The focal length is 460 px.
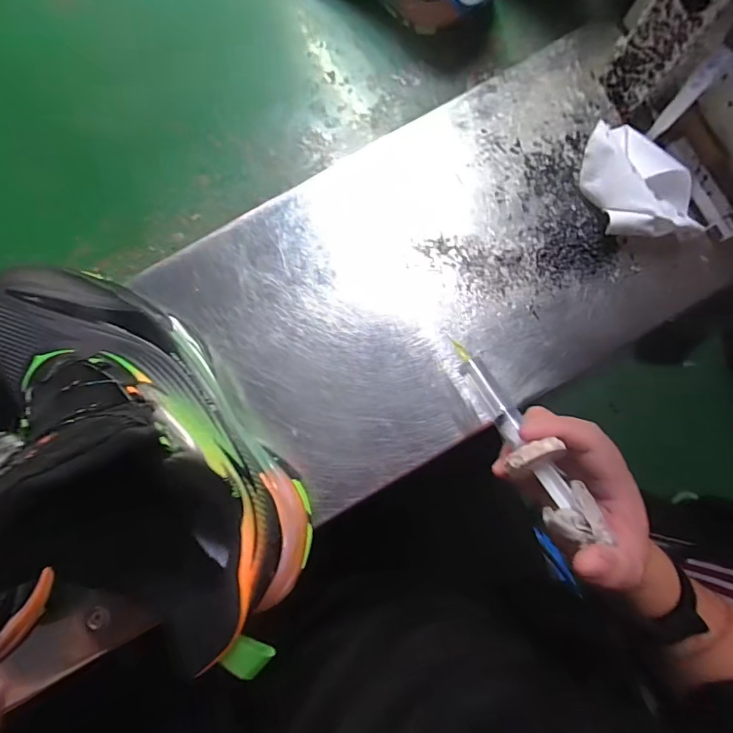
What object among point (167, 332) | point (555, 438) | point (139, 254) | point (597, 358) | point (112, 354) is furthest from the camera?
point (139, 254)

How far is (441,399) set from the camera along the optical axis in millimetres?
344

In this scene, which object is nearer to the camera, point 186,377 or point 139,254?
point 186,377

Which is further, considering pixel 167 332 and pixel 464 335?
pixel 464 335

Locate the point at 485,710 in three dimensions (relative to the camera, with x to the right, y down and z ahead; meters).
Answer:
(0.083, 0.240, 0.318)

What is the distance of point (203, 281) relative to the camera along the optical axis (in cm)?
36.1

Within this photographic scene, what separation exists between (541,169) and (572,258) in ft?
0.246

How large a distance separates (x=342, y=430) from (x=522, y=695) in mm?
227

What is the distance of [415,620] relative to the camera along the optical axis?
396 millimetres

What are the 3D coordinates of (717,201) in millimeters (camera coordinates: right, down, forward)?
(262, -124, 345)

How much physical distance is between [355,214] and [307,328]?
9.8 centimetres

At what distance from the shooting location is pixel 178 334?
1.065 ft

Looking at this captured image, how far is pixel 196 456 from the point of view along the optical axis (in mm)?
244

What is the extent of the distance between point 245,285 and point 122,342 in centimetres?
10.1

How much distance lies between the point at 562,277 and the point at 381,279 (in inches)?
5.51

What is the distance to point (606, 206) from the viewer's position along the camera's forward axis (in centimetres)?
34.5

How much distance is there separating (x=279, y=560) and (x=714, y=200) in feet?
1.317

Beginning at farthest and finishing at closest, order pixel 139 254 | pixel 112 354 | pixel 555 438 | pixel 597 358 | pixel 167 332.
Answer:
pixel 139 254, pixel 597 358, pixel 167 332, pixel 112 354, pixel 555 438

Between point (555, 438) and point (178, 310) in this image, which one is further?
point (178, 310)

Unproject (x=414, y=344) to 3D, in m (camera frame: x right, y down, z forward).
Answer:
(0.036, -0.016, 0.351)

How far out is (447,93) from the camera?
0.398 meters

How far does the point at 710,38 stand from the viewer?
0.289 m

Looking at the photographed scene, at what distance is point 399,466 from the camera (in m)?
0.347
